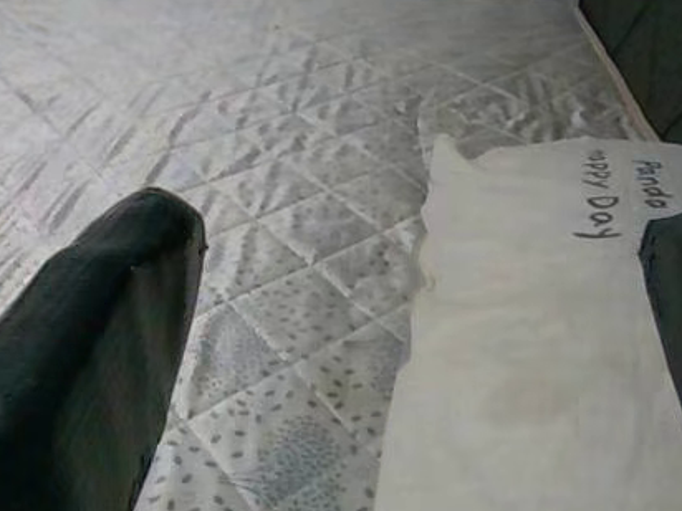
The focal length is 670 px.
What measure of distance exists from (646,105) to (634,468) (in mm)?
726

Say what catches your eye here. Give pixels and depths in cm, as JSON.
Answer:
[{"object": "pillow", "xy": [568, 354], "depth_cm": 39.9}]

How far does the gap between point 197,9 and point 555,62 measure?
2.202ft

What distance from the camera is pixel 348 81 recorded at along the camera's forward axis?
3.359 feet

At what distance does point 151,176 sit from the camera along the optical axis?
81.7 centimetres

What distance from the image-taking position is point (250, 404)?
22.26 inches

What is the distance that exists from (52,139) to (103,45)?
0.32m

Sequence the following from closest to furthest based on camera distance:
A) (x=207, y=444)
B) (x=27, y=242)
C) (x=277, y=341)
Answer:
1. (x=207, y=444)
2. (x=277, y=341)
3. (x=27, y=242)

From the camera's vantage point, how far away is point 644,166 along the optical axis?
1.791 ft

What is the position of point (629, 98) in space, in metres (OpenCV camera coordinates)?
(0.430, -0.233, 0.971)

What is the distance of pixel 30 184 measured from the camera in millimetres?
803

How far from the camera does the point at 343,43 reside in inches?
44.82

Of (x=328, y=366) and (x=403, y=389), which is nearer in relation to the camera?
(x=403, y=389)

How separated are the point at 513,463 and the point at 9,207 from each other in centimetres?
63.6

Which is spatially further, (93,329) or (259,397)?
(259,397)

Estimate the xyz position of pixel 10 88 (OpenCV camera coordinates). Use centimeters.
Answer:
(-48.5, -24.7, 99.7)

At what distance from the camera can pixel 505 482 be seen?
0.36m

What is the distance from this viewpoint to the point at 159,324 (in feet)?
0.28
